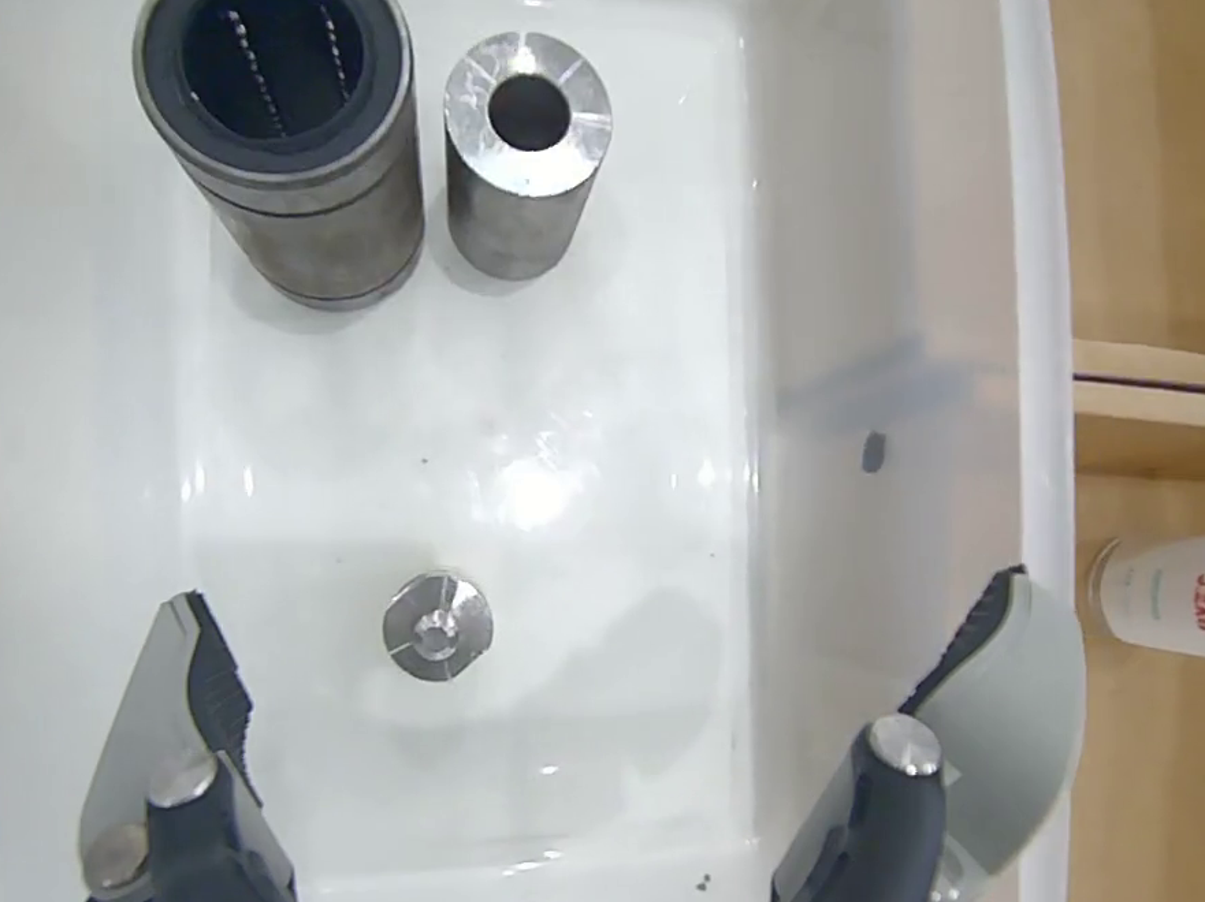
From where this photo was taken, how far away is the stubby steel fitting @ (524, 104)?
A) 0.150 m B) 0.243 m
A)

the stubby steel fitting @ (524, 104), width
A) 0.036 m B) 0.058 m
A)

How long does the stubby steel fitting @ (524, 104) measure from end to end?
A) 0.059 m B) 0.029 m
A)

